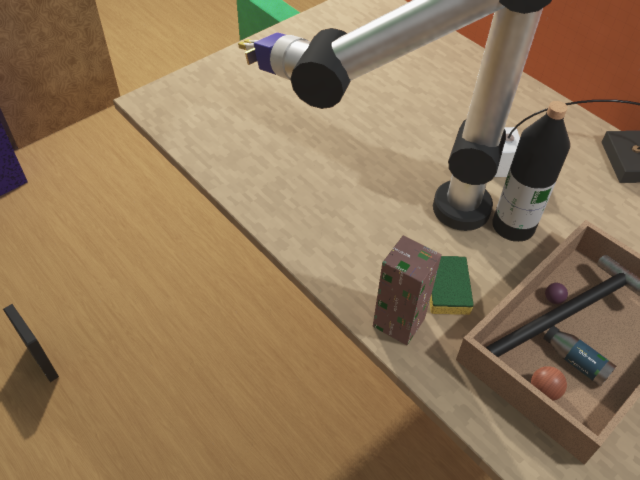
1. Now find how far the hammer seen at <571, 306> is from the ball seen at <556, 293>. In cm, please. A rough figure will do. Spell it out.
Five centimetres
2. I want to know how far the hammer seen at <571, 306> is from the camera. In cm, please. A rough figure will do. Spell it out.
One hundred nineteen centimetres
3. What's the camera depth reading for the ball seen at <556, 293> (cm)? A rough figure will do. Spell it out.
One hundred twenty-four centimetres
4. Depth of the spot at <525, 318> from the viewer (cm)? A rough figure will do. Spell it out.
One hundred twenty-four centimetres
